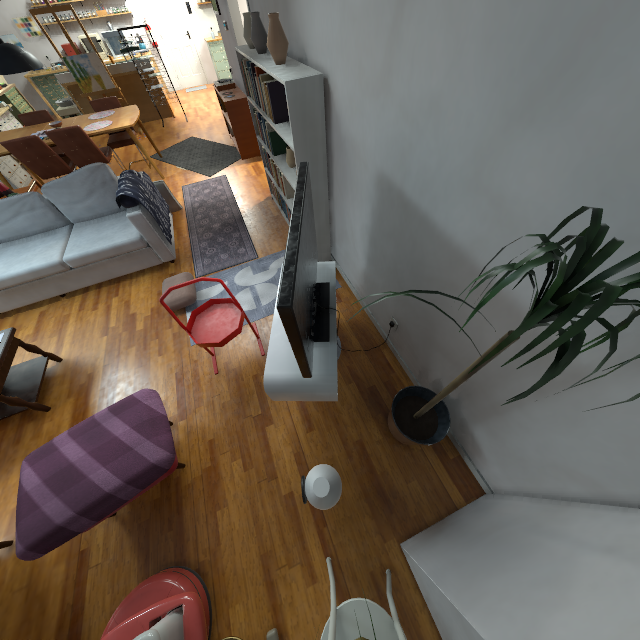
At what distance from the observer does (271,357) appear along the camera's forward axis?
134.3 cm

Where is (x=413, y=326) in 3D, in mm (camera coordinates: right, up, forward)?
(595, -41, 1499)

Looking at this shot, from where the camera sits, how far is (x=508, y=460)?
3.699ft

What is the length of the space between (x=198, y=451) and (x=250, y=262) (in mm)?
1862

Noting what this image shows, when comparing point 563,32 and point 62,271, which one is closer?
point 563,32

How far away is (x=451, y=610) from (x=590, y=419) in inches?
28.67

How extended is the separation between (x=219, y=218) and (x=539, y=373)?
353.9 centimetres

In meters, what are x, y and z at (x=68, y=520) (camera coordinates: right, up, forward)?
(-1.170, -0.933, 1.096)

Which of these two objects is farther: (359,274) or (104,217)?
(104,217)

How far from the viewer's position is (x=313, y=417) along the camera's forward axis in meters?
1.691

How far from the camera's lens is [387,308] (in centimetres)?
175.3

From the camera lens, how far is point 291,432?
1.647 m

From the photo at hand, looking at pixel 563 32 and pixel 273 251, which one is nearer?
pixel 563 32

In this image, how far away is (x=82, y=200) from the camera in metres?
2.416

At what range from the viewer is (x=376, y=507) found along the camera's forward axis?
1388mm

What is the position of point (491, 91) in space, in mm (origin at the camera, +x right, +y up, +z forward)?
(478, 636, 656)

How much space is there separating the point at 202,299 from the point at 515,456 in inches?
102.47

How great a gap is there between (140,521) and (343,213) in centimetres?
247.4

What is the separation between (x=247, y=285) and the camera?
245.5 centimetres

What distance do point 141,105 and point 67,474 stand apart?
779.7cm

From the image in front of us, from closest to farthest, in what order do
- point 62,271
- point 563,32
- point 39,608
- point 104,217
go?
point 563,32
point 39,608
point 62,271
point 104,217

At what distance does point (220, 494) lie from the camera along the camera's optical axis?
4.848 feet

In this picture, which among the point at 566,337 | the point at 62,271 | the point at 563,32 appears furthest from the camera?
the point at 62,271
